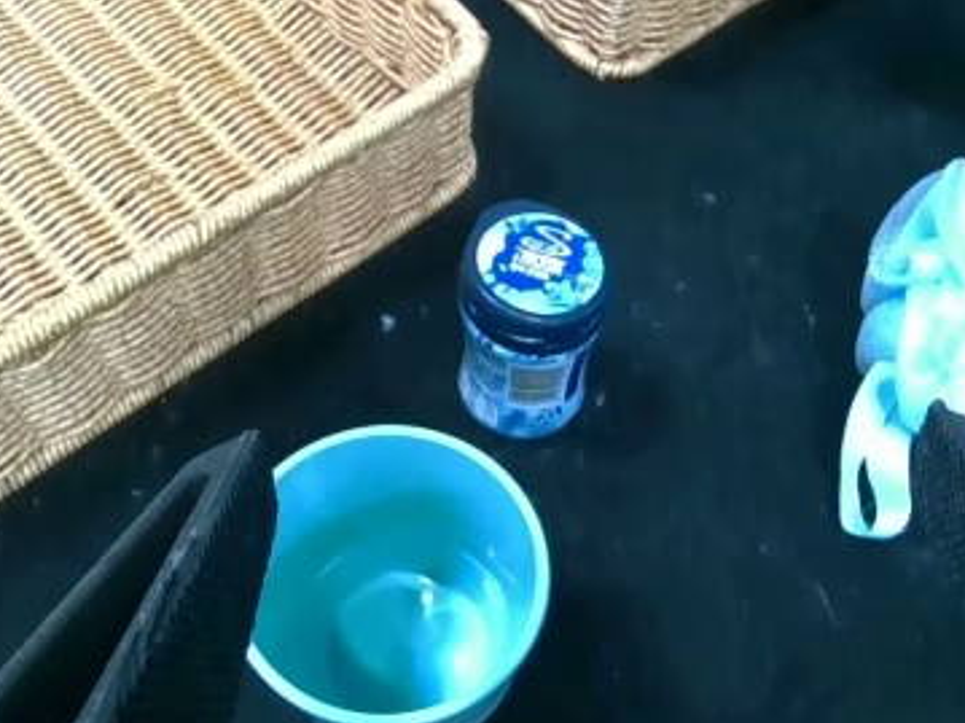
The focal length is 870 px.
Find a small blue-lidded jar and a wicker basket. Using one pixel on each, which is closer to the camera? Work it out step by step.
Small blue-lidded jar: pixel (530, 296), depth ≈ 26.9 cm
Wicker basket: pixel (22, 189), depth ≈ 35.8 cm
Comparison: 26.9 < 35.8
Closer to the camera: small blue-lidded jar
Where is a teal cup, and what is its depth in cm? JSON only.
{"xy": [407, 592], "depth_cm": 30.0}
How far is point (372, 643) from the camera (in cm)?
29.6
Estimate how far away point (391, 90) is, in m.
0.39
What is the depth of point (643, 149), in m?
0.40
